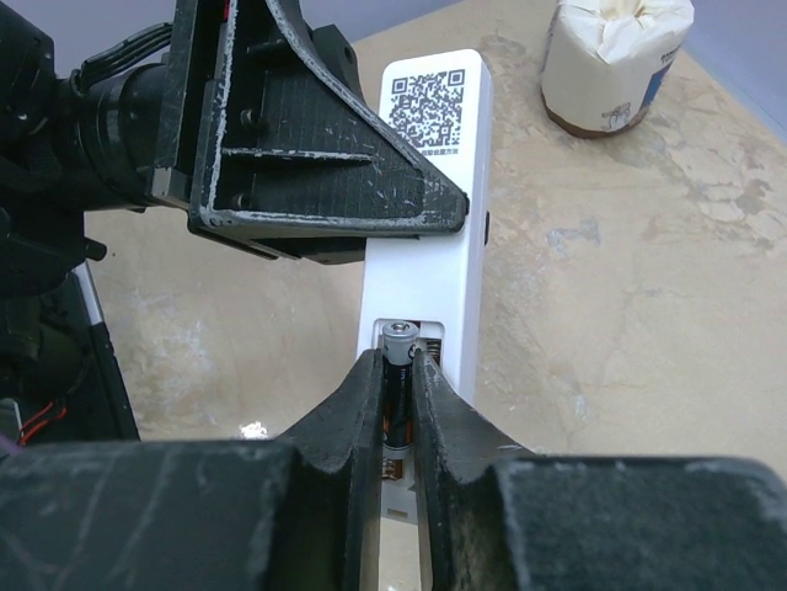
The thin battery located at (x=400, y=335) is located 1.3 cm from the end effector's fingertips.
